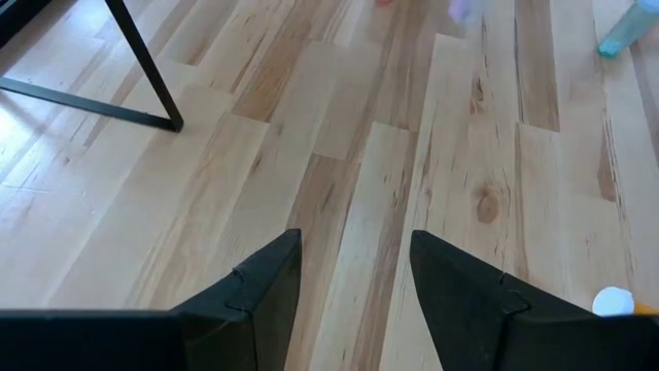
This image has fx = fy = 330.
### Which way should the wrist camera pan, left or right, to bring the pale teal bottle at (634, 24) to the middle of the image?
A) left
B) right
B

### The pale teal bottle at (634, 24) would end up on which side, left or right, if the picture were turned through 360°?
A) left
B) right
B

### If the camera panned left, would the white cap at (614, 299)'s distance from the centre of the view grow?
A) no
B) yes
B

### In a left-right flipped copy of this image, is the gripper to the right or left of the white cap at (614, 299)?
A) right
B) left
A

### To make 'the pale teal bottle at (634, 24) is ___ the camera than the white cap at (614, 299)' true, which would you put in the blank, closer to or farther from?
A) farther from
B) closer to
A

